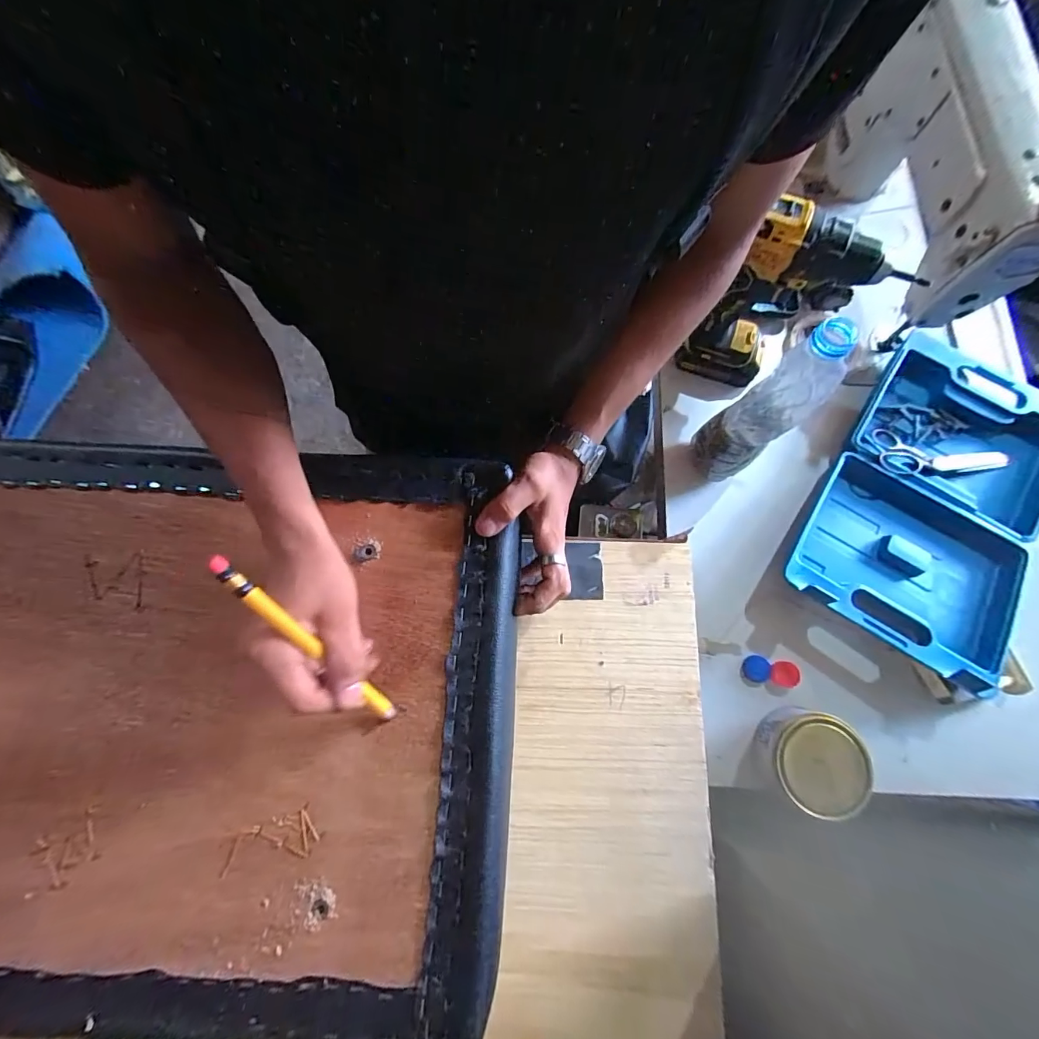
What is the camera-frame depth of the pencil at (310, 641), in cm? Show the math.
Edge pixels: (209, 560), (393, 718)
Actual span across the line of sight ≈ 15.5 cm
Apparent span = √((393 − 209)² + (718 − 560)²) = 243 px
Focal length ≈ 450 px
Distance from the camera = focal length × actual span ÷ apparent span = 450 × 15.5 ÷ 243 = 28.7 cm
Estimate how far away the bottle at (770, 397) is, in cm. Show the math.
Edge pixels: (699, 471), (858, 330)
Actual span across the line of sight ≈ 23.0 cm
Apparent span = √((858 − 699)² + (471 − 330)²) = 213 px
Distance from the camera = focal length × actual span ÷ apparent span = 450 × 23.0 ÷ 213 = 48.6 cm
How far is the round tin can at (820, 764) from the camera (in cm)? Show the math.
Edge pixels: (757, 764), (872, 764)
Actual span across the line of sight ≈ 12.9 cm
Apparent span = 872 − 757 = 115 px
Distance from the camera = focal length × actual span ÷ apparent span = 450 × 12.9 ÷ 115 = 50.5 cm
